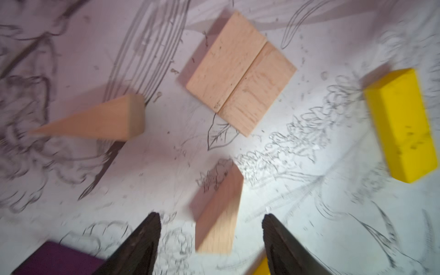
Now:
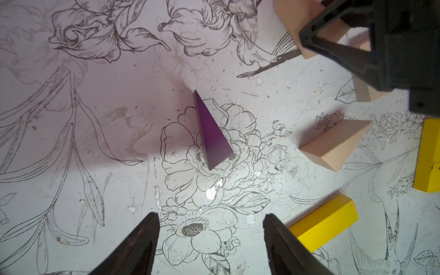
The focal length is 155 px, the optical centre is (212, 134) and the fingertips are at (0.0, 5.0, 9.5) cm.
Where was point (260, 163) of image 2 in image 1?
[161, 257]
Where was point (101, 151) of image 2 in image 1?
out of view
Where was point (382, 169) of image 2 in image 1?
[329, 182]
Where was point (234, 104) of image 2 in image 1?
[94, 225]
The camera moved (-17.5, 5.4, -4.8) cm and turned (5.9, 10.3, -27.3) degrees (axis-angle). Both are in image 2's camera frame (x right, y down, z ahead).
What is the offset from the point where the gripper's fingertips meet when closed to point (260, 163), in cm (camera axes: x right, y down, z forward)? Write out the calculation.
Same point in image 1: (161, 257)
Lens distortion: small
Without the rotation = (161, 257) rotated by (-5.9, -10.3, 27.3) degrees = (54, 249)
Parallax in x = 54 − 260 = -206 px
Pixels from centre = 54 − 212 = -158 px
Depth = (focal length × move right − pixels from centre × move ahead) ÷ parallax = (155 × (-17.5) − (-158) × (-4.8)) ÷ (-206) = (-2712.5 − 758.4) ÷ (-206) = -3470.9 ÷ (-206) = 16.8 cm
Right of the camera ≈ 5.2 cm
Down from the camera ≈ 2.9 cm
Offset = (right, down, depth) − fingertips = (5.2, 2.9, 16.8) − (0.0, 5.0, 9.5) = (5.2, -2.1, 7.3) cm
Between the fingers? no
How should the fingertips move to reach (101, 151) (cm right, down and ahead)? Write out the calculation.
Same point in image 1: out of view, so can't triangulate
Depth by eye ≈ 14.1 cm
Right of the camera = (x − centre x) × depth ÷ focal length = (101 − 212) × 14.1 ÷ 155 = -10.1 cm
Down from the camera = (y − centre y) × depth ÷ focal length = (151 − 134) × 14.1 ÷ 155 = 1.5 cm
Offset = (right, down, depth) − fingertips = (-10.1, 1.5, 14.1) − (0.0, 5.0, 9.5) = (-10.1, -3.5, 4.6) cm
Between the fingers? no
